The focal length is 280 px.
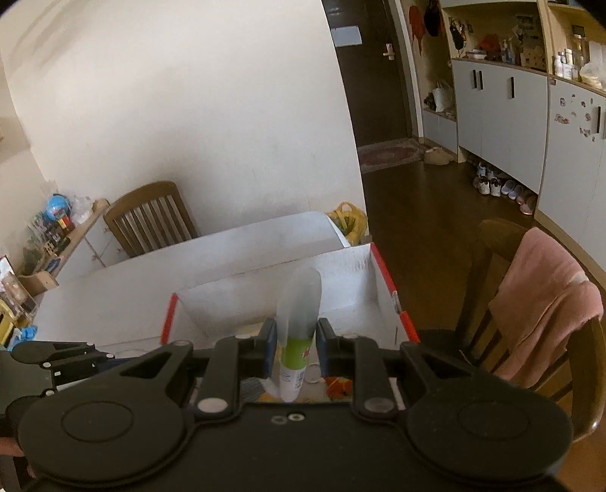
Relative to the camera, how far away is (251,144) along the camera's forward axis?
45.83 inches

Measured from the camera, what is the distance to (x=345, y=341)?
3.84 inches

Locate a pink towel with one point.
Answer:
[545, 302]

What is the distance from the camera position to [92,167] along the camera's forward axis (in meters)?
1.069

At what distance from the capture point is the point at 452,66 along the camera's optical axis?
159.4 centimetres

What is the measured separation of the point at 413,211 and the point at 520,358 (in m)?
1.562

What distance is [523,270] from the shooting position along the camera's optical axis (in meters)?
0.352

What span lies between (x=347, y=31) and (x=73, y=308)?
9.549 ft

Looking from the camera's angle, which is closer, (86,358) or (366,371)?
(366,371)

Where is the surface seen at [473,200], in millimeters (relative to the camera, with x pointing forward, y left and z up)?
(1690, -1251, 414)

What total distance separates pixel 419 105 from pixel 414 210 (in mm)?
1460

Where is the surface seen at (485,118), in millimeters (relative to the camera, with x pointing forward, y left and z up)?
(1519, -1363, 1018)

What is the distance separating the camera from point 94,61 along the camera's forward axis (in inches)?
30.18

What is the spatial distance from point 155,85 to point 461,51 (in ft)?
7.181

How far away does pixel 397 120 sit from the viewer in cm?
259.1

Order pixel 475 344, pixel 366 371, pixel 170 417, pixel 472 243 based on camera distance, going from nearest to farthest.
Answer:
pixel 170 417
pixel 366 371
pixel 475 344
pixel 472 243

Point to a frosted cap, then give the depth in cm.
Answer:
[297,322], 12.6 cm

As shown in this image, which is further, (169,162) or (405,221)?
(405,221)

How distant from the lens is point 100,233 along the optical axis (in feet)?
3.595
